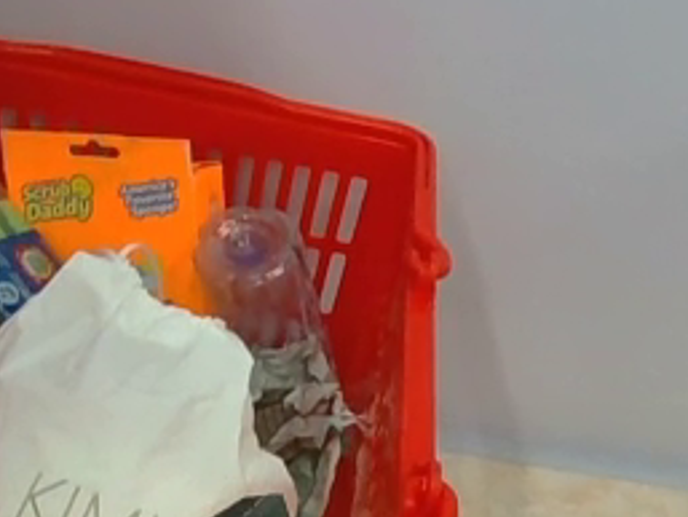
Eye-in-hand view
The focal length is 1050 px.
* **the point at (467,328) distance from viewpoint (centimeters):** 70.6
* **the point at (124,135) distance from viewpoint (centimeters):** 61.5
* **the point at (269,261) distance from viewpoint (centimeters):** 53.8
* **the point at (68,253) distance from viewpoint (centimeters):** 57.8
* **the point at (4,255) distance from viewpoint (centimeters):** 54.7
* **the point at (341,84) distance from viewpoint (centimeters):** 62.8
